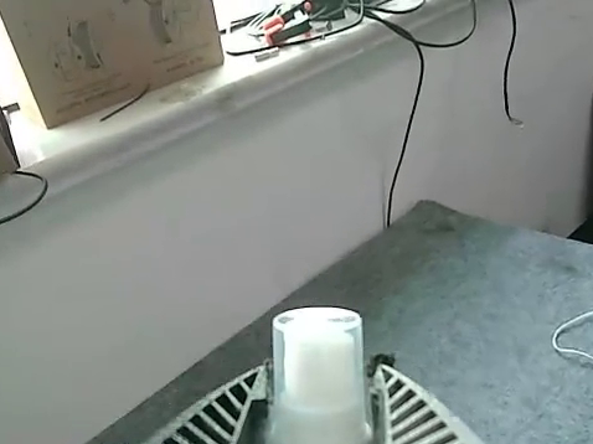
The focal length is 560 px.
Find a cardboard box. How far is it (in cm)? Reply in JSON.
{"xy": [87, 55], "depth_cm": 46.1}
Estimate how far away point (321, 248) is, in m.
0.686
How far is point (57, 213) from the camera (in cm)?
45.0
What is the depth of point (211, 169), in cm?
53.7
